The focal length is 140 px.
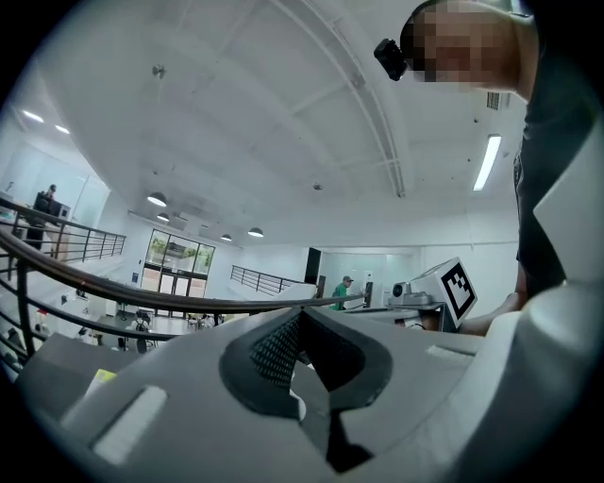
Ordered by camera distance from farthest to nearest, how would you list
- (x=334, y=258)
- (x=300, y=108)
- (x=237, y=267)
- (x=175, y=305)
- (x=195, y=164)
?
(x=237, y=267) > (x=334, y=258) > (x=195, y=164) > (x=300, y=108) > (x=175, y=305)

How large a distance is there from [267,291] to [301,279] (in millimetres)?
1552

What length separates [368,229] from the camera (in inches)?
132.57

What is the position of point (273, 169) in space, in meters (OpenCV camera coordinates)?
(-0.690, -1.706, 3.244)

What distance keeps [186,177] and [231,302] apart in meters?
4.54

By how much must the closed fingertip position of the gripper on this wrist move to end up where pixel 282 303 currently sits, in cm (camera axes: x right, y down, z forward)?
(-15.9, 46.4, 97.0)

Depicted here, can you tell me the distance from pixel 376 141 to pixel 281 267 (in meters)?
4.58

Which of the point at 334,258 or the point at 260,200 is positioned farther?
the point at 334,258

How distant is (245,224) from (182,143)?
406.8 cm

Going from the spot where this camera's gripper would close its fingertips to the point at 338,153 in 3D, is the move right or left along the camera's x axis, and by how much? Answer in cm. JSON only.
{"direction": "right", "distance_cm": 72.1}

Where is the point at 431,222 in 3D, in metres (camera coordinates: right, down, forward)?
(2.876, -0.372, 2.492)

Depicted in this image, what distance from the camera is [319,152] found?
2583mm

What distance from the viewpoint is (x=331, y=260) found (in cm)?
539.6

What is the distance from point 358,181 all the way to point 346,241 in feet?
5.02

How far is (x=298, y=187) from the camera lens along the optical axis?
12.442 feet

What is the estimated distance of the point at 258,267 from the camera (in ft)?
18.64

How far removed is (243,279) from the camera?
5.91 m

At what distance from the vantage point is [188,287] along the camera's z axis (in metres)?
5.06

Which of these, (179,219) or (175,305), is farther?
(179,219)

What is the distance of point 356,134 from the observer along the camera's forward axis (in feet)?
6.69

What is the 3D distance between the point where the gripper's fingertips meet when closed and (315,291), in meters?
3.77

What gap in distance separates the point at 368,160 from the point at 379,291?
3.89 meters

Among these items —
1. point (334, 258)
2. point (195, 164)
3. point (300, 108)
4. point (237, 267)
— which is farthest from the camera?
point (237, 267)

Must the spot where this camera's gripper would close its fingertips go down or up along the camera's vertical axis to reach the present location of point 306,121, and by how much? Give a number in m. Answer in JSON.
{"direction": "up", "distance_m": 2.028}

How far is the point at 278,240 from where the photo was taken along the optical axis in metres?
5.03

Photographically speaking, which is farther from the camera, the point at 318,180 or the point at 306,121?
the point at 318,180

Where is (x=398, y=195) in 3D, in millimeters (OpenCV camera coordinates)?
(2343, -1045, 2972)
